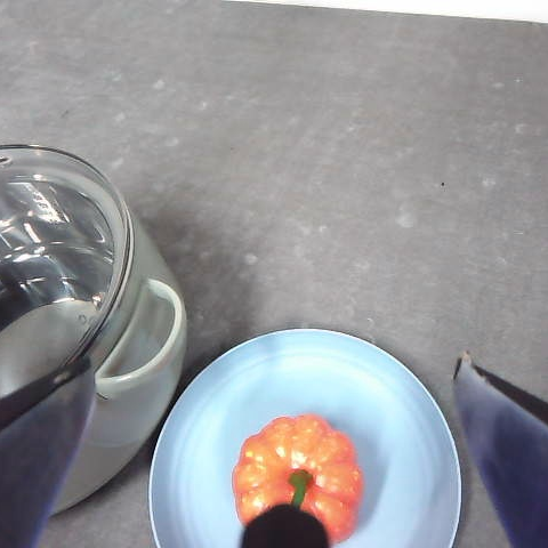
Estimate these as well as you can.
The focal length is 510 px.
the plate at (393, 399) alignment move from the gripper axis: Right 8.4 centimeters and down 14.5 centimeters
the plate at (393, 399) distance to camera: 36.8 centimeters
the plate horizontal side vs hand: Right
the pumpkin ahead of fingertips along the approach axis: 12.9 centimeters
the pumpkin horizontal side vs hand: Right
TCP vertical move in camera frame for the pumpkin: Down
